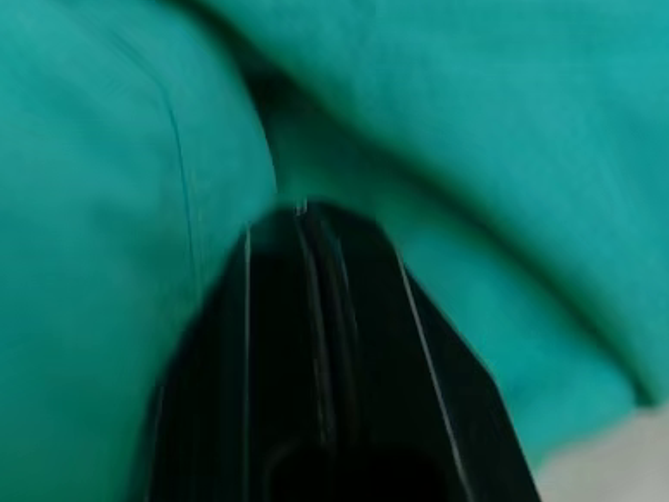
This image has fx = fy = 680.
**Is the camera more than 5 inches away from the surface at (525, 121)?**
No.

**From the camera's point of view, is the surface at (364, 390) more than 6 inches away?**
No.

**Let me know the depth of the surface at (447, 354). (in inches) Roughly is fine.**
3

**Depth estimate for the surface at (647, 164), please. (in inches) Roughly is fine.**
4

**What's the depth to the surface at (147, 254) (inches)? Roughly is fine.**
3

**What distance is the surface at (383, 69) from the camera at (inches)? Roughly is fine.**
4

